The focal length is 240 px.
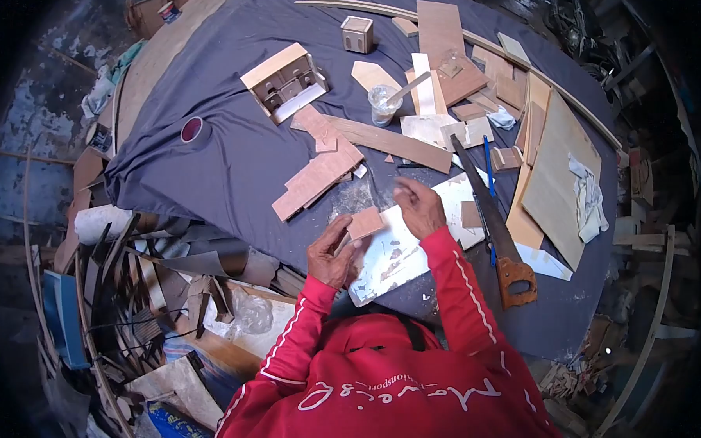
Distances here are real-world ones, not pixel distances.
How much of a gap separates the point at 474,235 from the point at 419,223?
20.4 cm

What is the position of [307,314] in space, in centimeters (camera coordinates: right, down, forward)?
(-7.2, 16.0, 37.8)

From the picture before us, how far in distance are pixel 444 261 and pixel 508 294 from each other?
0.952ft

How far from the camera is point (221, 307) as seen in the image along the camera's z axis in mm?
932

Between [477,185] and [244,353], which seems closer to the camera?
[477,185]

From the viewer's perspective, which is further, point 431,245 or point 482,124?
point 482,124

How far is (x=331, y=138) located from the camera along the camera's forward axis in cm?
51.2

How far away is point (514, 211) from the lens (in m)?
0.472

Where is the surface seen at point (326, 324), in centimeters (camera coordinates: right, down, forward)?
(-5.4, 23.9, 50.4)

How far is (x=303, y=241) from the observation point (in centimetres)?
52.1

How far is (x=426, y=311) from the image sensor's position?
1.609 feet

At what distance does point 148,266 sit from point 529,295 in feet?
5.050

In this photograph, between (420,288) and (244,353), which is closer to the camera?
(420,288)

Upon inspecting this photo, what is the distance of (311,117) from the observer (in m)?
0.528

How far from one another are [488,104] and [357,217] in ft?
1.621

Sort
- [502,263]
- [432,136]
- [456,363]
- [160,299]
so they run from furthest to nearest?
[160,299] > [432,136] > [502,263] > [456,363]

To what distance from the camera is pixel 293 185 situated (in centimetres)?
51.0

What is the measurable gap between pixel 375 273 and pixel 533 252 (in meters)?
0.406

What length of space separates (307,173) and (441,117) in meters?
0.343

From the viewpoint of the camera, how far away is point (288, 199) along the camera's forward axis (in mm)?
501

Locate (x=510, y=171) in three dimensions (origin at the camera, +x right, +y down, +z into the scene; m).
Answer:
(0.410, -0.127, 0.511)

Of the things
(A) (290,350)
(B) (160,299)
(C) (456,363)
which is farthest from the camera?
(B) (160,299)

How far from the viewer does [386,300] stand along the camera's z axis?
0.499 metres
